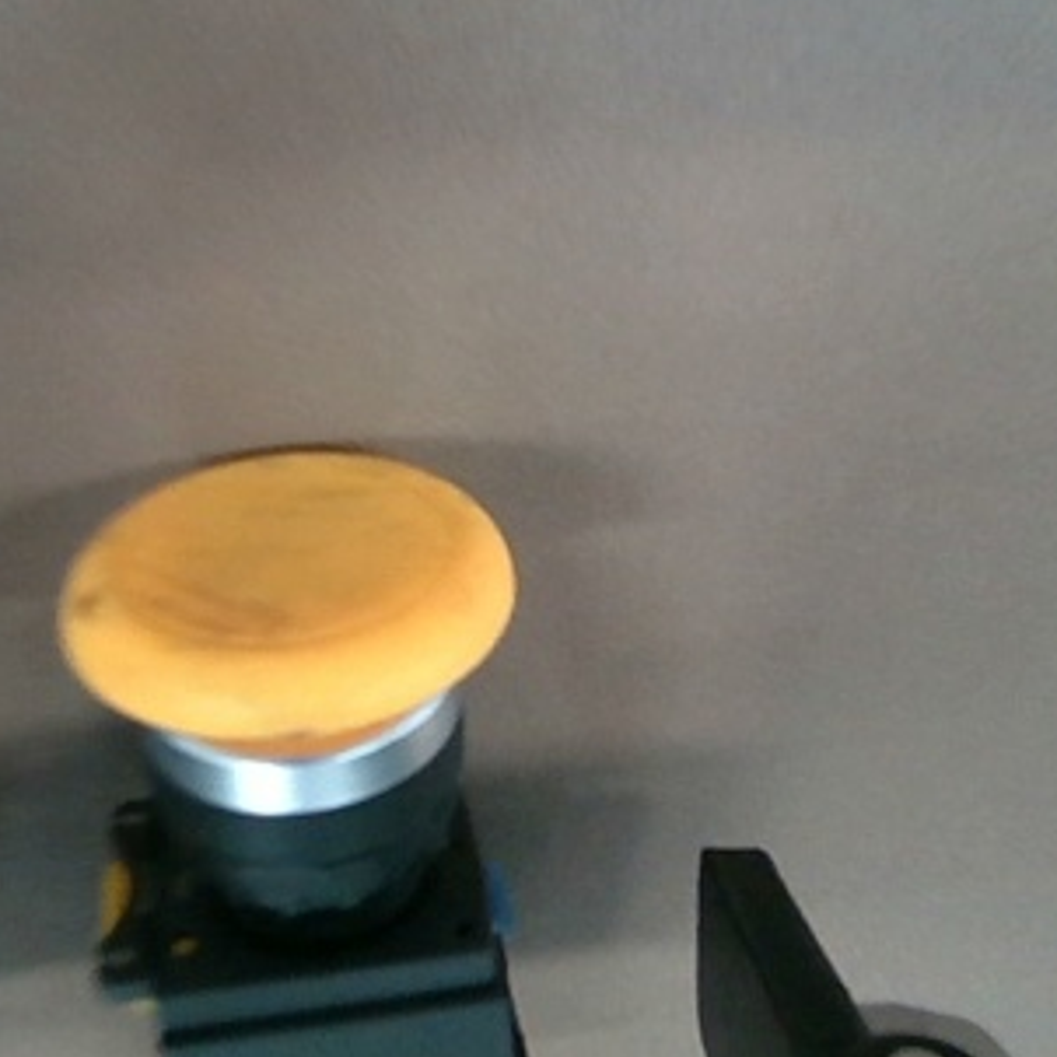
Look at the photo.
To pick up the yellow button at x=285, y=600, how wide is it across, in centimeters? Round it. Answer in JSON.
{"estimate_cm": 4}
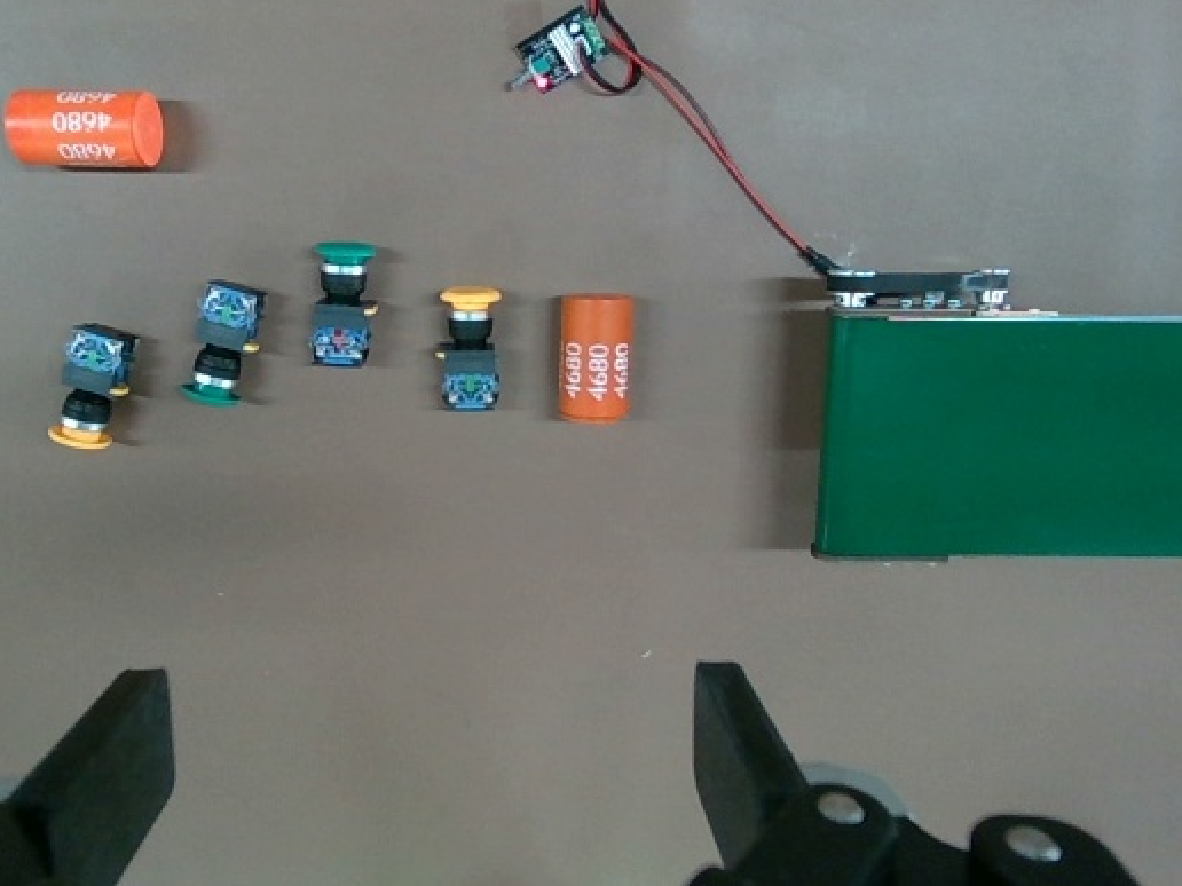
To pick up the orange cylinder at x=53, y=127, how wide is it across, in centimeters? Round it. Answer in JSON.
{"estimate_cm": 4}
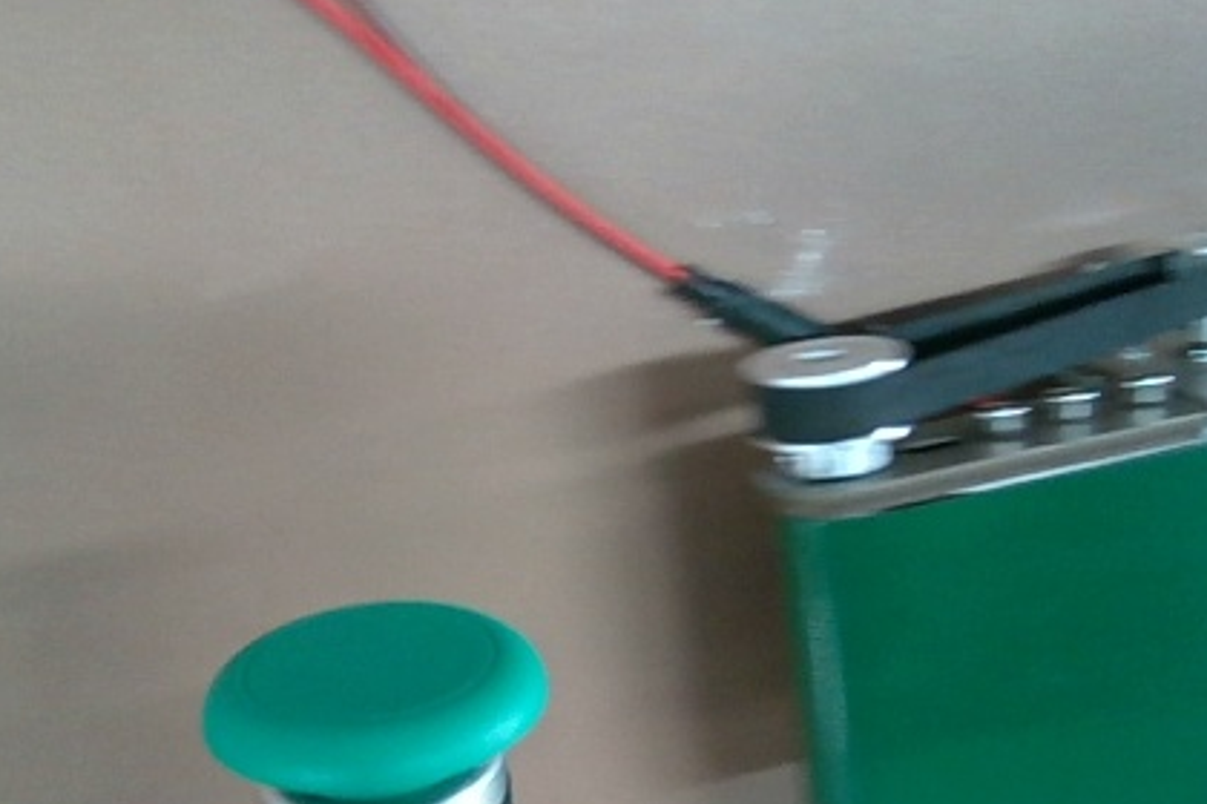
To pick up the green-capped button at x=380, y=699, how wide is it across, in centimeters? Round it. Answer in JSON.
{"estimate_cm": 4}
